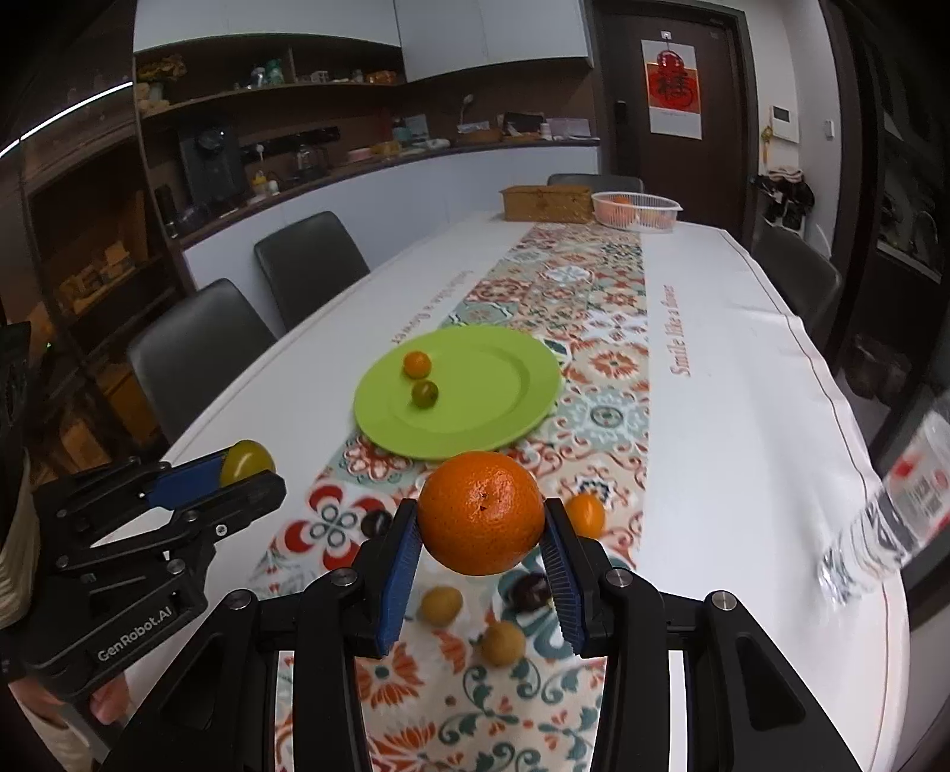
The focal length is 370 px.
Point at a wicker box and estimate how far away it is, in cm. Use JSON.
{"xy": [526, 202], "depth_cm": 93.4}
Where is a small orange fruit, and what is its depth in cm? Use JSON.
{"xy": [480, 505], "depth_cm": 10.3}
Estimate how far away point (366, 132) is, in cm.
166.7
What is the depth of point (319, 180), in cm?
107.5
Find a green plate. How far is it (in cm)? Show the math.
Pixel: (496, 379)
Endpoints: (354, 410), (559, 371)
Size in pixels = sqrt((559 - 354)^2 + (410 - 371)^2) = 209 px
Actual size ≈ 21.6 cm
Distance from the camera = focal length * actual size / size in pixels = 370 * 21.6 / 209 = 38.2 cm
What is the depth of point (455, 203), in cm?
188.7
